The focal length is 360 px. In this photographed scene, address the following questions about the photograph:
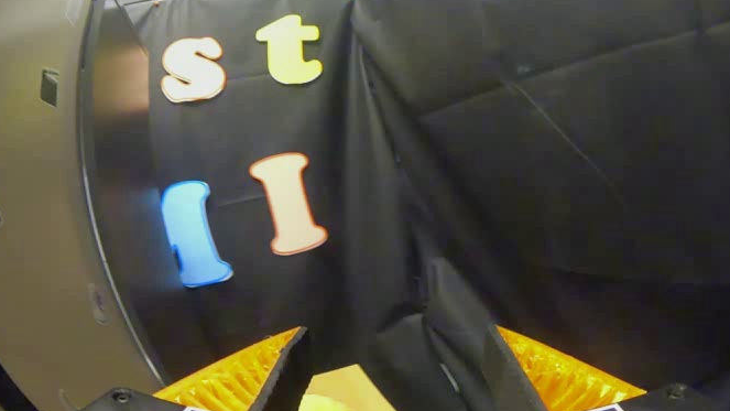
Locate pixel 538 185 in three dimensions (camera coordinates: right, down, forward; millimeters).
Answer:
(273, -33, 503)

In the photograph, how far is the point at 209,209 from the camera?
2.852 ft

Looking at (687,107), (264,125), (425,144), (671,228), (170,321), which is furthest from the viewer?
(264,125)

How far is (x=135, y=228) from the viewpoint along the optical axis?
436mm

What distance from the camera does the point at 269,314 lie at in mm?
920

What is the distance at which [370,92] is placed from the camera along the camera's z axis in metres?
1.013

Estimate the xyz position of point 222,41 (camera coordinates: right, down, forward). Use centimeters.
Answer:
(-44.0, -54.7, 88.9)

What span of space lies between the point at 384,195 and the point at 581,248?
0.624 metres

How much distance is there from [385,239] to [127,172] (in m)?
0.730

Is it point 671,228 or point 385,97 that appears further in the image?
point 385,97

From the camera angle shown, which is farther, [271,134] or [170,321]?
[271,134]

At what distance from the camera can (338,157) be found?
1.025m

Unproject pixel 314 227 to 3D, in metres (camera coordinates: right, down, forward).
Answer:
(-0.144, 0.072, 0.987)

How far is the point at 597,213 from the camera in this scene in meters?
0.406

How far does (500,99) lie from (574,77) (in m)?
0.158

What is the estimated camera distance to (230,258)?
0.885 metres

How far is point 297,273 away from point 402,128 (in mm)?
538

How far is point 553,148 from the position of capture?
45.1 cm

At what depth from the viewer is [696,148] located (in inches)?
9.60

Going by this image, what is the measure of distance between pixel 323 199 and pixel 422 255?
0.337 meters

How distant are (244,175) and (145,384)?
0.690 meters

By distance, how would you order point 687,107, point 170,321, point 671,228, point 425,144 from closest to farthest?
point 687,107 → point 671,228 → point 170,321 → point 425,144

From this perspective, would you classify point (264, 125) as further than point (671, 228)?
Yes
